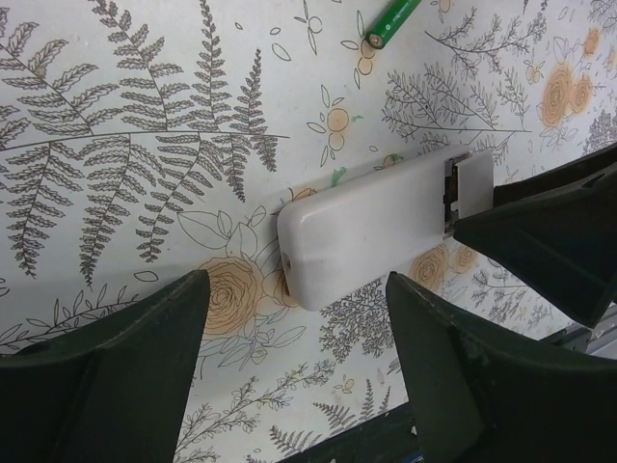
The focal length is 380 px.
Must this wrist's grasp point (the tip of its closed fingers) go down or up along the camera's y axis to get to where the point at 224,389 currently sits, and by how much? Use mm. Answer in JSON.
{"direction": "down", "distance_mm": 58}

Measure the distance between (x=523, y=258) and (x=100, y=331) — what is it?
18.9 cm

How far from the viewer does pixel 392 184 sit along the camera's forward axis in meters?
0.188

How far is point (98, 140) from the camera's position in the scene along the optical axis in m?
0.127

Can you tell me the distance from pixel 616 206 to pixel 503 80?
0.427 feet

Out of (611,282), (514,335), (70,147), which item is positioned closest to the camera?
(514,335)

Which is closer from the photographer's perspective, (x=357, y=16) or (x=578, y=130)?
(x=357, y=16)

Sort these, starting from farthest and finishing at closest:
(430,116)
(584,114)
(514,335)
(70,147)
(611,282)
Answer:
(584,114) > (430,116) > (611,282) > (70,147) > (514,335)

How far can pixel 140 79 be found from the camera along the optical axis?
0.423 feet

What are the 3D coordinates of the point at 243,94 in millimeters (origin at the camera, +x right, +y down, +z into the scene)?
(-23, -56, 150)

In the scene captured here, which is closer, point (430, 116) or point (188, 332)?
point (188, 332)

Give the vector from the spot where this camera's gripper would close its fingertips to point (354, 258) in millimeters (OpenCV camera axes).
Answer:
(27, -6, 34)

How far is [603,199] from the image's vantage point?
148 mm

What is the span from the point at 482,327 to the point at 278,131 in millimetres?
113

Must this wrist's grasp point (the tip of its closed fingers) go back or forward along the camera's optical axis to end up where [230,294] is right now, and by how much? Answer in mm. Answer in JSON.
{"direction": "forward", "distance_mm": 23}

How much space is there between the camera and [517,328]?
364 mm

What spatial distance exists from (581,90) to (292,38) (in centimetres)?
27.9

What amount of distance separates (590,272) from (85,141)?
0.209 meters

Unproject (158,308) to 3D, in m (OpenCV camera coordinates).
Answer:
(-0.038, 0.020, 0.101)

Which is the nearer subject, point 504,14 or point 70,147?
point 70,147

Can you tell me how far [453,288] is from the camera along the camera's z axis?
278 millimetres

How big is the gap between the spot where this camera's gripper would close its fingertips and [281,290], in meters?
0.041

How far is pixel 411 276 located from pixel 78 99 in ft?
0.662

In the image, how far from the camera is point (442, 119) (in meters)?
0.220

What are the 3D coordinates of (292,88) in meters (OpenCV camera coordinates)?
(-0.004, -0.063, 0.162)

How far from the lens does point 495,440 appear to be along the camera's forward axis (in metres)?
0.069

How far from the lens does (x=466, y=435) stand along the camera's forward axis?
3.11 inches
